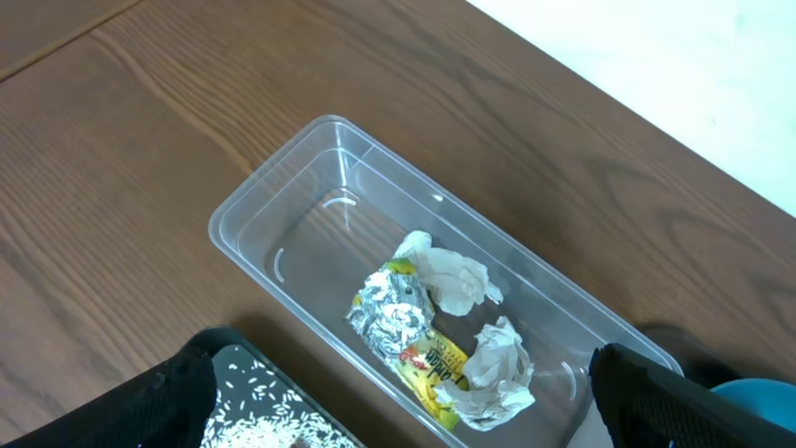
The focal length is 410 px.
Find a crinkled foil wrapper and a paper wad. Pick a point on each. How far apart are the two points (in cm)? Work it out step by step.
Crinkled foil wrapper: pixel (391, 315), depth: about 31.5 cm
Paper wad: pixel (499, 368), depth: about 31.7 cm
Gap in the image plane: about 9.5 cm
Depth gap = 31.7 - 31.5 = 0.2 cm
Straight-line distance = sqrt(gap in the image plane^2 + depth gap^2) = sqrt(9.5^2 + 0.2^2) = 9.5 cm
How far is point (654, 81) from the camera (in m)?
0.435
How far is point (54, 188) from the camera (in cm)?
37.0
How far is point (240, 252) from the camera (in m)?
0.316
